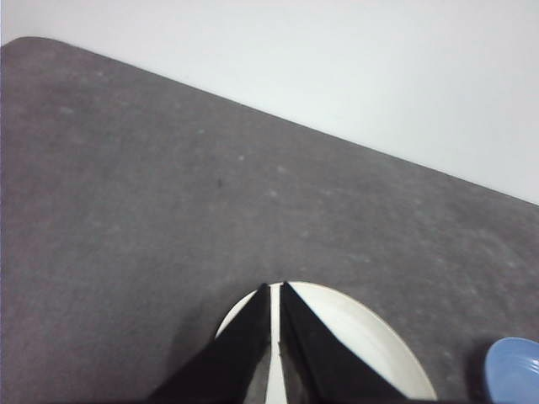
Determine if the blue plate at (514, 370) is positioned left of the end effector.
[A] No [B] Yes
A
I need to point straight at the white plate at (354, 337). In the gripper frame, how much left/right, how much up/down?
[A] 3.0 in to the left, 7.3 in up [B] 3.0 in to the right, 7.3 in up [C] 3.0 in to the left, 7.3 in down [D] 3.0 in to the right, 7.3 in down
D
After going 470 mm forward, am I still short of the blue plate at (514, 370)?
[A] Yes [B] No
B
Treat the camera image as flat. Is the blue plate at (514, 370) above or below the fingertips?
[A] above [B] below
B
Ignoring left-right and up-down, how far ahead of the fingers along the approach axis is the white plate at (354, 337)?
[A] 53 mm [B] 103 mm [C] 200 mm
C
